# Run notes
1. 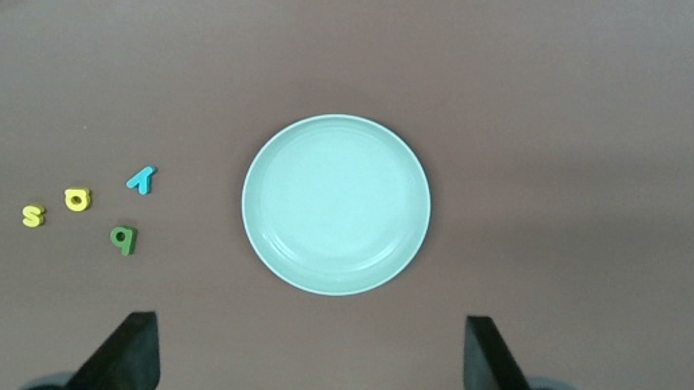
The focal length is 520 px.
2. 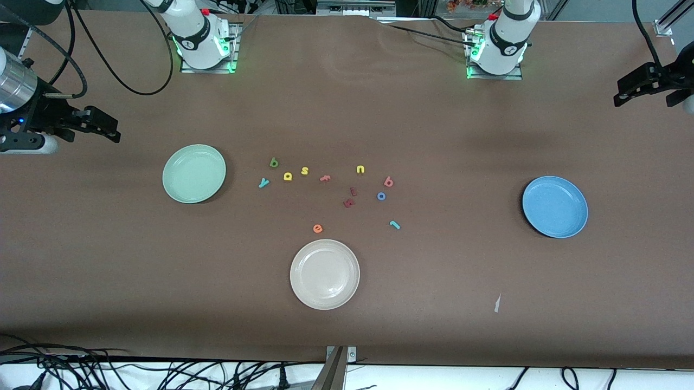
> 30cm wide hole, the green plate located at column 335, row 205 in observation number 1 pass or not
yes
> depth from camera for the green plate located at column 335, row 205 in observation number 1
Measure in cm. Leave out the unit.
56.6
